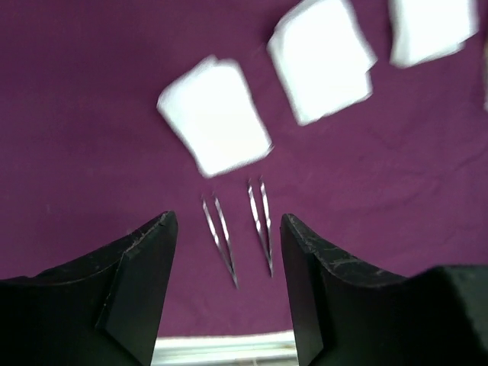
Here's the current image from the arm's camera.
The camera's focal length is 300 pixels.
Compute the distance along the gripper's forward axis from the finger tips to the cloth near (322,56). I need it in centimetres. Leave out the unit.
10.6

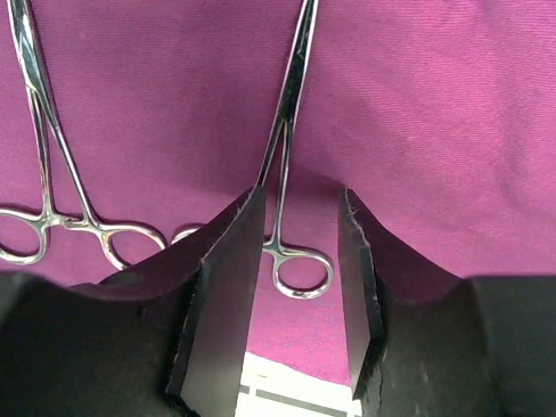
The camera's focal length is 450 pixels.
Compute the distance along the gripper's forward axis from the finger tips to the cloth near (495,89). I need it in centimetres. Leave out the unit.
1.3

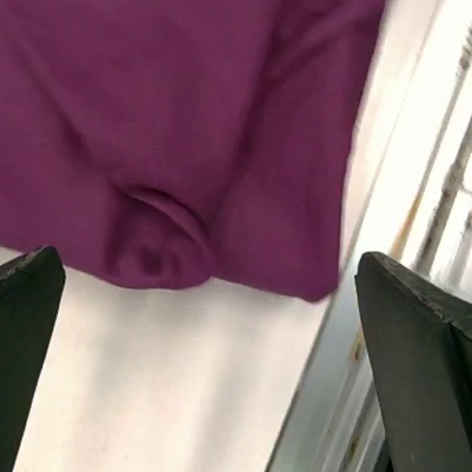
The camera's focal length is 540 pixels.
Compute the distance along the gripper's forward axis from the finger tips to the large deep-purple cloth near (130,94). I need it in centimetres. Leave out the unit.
9.1

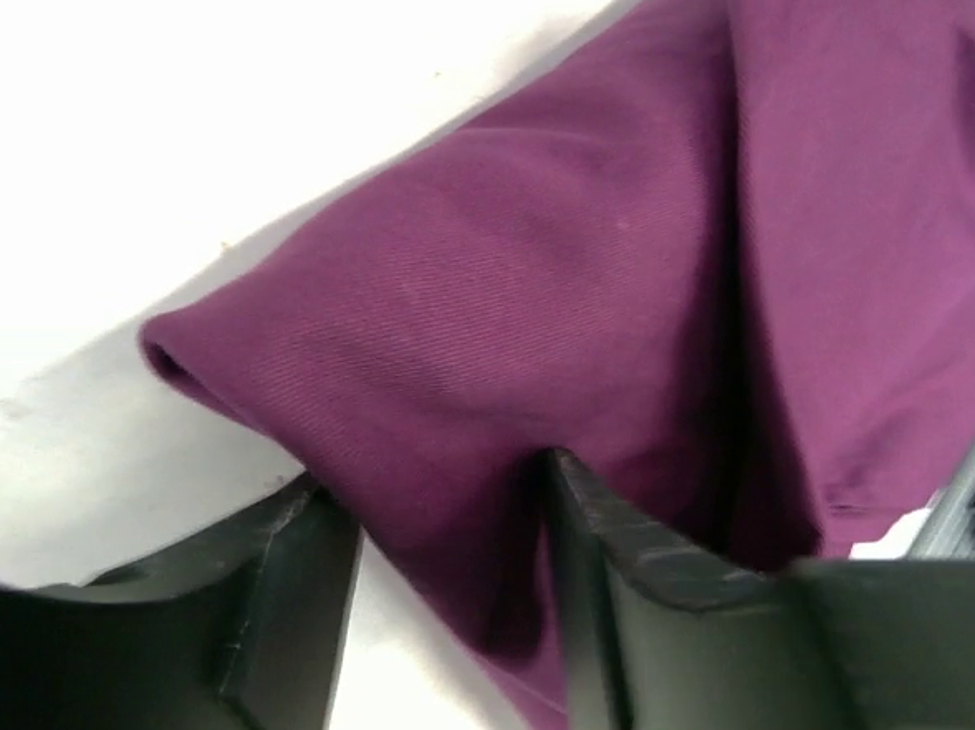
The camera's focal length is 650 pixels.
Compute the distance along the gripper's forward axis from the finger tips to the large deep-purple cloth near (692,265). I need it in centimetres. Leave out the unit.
2.8

